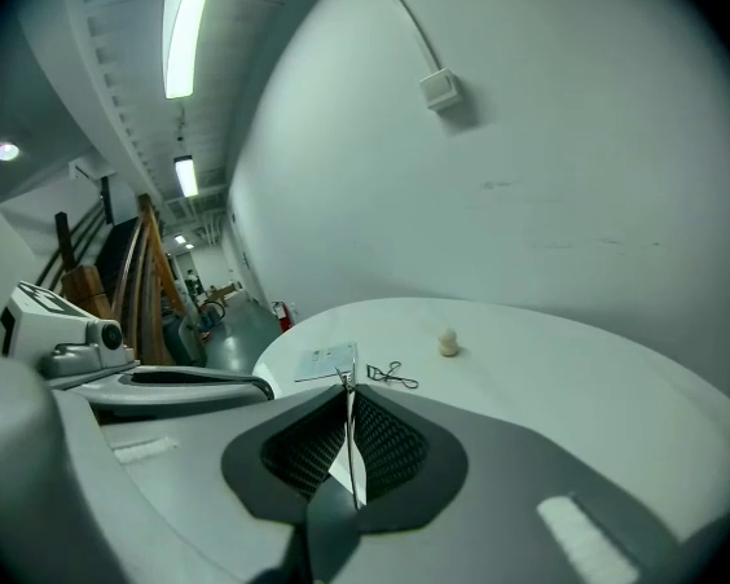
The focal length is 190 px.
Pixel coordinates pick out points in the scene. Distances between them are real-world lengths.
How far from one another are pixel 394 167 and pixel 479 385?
0.61 meters

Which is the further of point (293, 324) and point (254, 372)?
point (293, 324)

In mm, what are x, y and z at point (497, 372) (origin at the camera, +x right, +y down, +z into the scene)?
(234, 140, 297)

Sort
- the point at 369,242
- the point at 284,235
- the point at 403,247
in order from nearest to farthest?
the point at 403,247, the point at 369,242, the point at 284,235

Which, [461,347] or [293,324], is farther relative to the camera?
[293,324]

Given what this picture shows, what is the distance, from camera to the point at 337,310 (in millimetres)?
711

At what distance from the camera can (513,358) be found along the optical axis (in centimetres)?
31.2

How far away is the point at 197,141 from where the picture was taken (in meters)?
1.42

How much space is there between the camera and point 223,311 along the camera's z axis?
10.713 feet

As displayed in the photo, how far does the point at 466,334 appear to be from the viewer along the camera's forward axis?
1.352 ft

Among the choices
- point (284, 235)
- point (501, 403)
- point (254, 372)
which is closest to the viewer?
point (501, 403)

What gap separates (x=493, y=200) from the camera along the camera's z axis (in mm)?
399

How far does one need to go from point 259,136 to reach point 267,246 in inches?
40.31

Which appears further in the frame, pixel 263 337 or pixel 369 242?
pixel 263 337

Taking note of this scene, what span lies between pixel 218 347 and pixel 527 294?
306.7 cm

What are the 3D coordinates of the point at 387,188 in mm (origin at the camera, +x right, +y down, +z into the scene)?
(77, -341, 601)

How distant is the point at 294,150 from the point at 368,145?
1.851 feet

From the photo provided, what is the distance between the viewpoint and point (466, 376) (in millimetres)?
311

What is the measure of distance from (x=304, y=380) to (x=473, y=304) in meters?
0.48

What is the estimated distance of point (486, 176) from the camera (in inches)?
15.25

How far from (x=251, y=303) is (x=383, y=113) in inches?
166.87

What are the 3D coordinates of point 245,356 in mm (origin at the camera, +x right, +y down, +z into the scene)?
(-1324, 727, 1900)

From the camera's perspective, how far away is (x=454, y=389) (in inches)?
11.56
